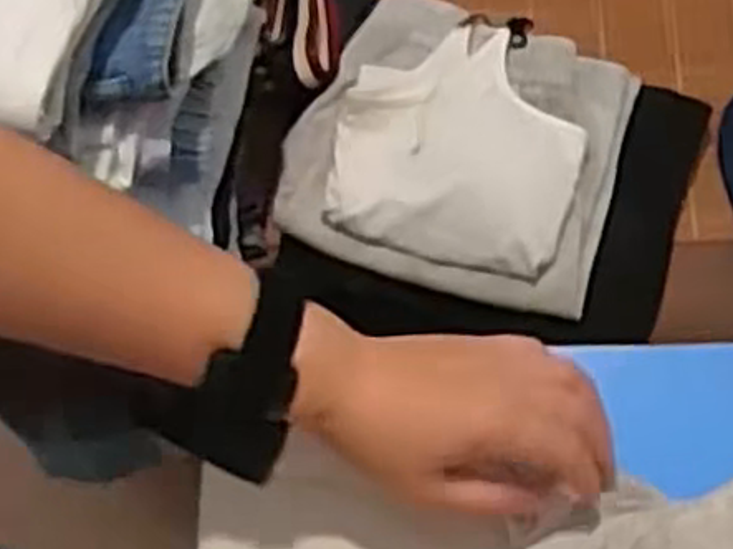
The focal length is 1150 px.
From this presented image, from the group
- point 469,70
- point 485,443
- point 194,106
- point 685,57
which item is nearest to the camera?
point 485,443

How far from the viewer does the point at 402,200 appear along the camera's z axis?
2.941 feet

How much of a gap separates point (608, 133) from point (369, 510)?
19.27 inches

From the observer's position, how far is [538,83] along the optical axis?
93.6cm

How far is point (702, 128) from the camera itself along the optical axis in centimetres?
97.6

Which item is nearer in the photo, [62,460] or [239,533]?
[239,533]

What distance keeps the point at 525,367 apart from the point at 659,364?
0.363 feet

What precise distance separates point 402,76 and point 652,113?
21.7cm

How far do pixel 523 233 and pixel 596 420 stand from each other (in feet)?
1.27

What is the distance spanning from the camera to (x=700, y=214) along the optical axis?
3.166ft

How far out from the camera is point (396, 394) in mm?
482

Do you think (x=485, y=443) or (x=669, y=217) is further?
(x=669, y=217)

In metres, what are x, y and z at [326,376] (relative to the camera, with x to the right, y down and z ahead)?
(-0.016, 0.042, 0.476)

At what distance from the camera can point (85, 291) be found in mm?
426

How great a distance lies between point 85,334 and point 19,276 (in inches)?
1.38

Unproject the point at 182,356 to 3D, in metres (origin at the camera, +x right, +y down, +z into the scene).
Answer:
(-0.070, 0.031, 0.450)

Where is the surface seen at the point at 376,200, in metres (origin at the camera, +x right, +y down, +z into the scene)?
(0.008, -0.058, 0.899)

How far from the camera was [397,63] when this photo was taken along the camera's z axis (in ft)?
3.13

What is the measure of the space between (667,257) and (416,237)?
0.732ft

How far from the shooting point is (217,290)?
45.6 centimetres

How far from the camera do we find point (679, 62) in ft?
3.45

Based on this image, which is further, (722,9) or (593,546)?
(722,9)

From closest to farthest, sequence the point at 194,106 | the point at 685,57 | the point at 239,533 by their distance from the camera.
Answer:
1. the point at 239,533
2. the point at 194,106
3. the point at 685,57
